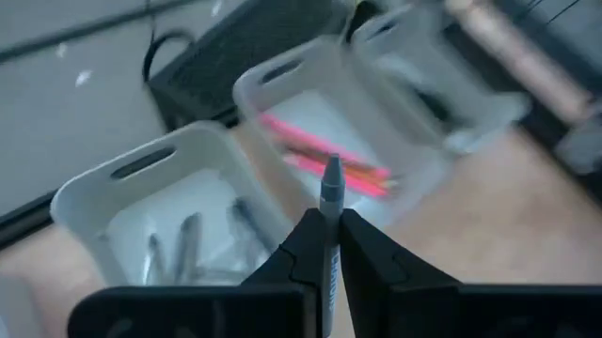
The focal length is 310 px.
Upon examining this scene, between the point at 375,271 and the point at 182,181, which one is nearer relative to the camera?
the point at 375,271

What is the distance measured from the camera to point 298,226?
8.9 cm

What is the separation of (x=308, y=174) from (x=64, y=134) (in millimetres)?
1193

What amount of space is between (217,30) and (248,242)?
65.7cm

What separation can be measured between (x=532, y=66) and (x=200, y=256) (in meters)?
0.61

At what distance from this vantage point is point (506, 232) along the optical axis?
0.38 metres

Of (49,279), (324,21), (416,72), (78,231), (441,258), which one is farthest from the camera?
(324,21)

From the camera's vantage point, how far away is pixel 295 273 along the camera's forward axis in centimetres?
6.2

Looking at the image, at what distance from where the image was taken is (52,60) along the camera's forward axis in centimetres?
123.6

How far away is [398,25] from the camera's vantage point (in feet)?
1.36

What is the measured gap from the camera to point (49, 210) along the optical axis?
0.27 metres

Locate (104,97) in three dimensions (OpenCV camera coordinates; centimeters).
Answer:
(-80.3, -30.3, 122.0)

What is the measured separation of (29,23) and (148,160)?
157.3 cm

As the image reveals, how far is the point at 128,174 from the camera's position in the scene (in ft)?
0.85

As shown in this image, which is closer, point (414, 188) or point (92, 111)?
point (414, 188)

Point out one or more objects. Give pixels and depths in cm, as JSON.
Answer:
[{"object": "grey crayon", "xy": [331, 183], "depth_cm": 9.7}]

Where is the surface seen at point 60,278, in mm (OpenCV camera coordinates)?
(-214, 94, 266)

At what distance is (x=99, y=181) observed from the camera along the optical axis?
0.24 meters
